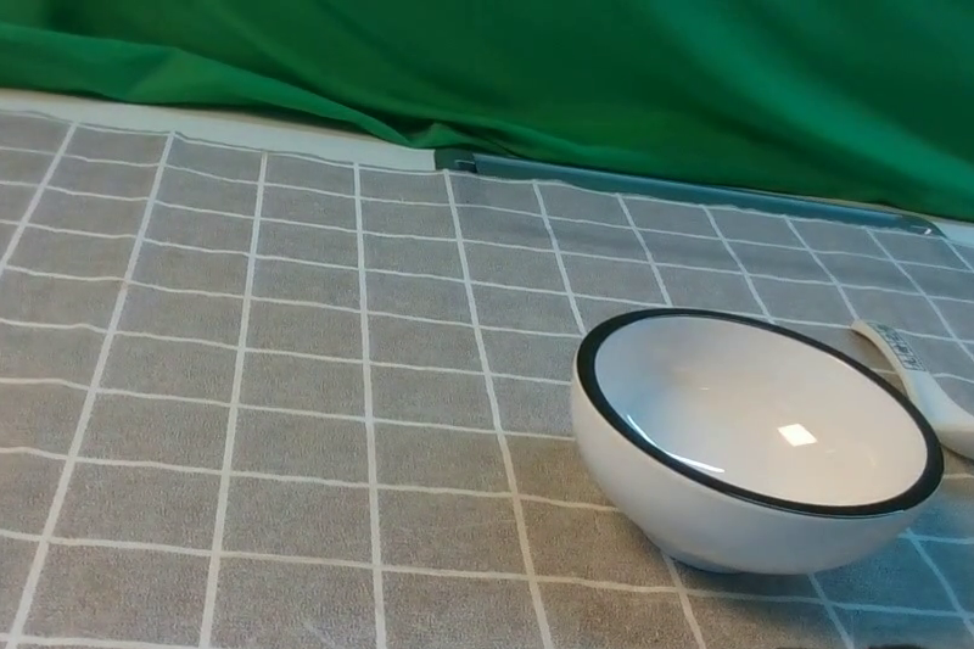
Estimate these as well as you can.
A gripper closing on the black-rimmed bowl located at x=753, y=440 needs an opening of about 11.0 cm.
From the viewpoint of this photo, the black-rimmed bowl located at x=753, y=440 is 37.6 cm away.
